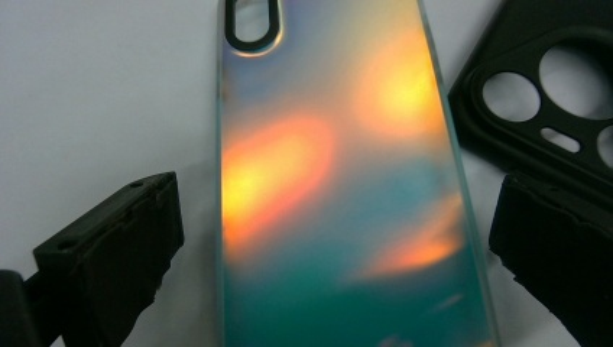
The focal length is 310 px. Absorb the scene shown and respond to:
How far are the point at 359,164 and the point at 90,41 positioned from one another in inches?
4.64

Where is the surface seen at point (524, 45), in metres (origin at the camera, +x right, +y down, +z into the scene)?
(0.071, -0.042, 0.102)

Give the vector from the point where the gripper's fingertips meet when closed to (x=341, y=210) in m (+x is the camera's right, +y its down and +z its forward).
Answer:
(0.000, 0.002, -0.027)

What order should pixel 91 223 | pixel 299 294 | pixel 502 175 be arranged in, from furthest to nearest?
pixel 502 175 → pixel 299 294 → pixel 91 223

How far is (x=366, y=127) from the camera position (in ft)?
0.328

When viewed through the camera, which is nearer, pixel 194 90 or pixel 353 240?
pixel 353 240

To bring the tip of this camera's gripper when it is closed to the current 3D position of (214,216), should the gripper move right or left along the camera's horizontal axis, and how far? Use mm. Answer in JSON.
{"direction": "left", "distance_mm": 40}

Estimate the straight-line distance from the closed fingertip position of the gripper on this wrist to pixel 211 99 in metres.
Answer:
0.057

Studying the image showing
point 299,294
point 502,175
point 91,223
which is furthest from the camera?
point 502,175

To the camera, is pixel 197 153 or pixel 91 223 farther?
pixel 197 153

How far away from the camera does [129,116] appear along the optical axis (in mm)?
115

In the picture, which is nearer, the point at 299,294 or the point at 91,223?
the point at 91,223

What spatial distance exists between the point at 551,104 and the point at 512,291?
5.8cm

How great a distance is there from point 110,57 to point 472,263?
0.480ft

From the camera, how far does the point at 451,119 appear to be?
0.330 feet

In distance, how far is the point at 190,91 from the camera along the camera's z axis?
0.117 m

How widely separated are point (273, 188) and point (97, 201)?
0.210 feet

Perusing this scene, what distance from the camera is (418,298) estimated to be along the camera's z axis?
0.271 ft

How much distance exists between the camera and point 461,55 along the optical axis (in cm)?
11.6

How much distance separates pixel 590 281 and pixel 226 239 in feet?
0.264

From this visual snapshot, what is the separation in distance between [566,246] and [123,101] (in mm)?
139

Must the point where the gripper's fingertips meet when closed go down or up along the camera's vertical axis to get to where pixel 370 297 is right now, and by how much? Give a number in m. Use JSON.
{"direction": "down", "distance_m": 0.024}

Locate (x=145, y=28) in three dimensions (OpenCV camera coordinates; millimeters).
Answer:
(-65, -59, 126)

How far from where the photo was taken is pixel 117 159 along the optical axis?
4.36 inches

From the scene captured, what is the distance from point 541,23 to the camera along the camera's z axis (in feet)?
0.344

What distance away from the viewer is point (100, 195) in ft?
0.352

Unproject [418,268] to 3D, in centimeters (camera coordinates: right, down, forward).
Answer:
(3.2, 2.7, 9.0)
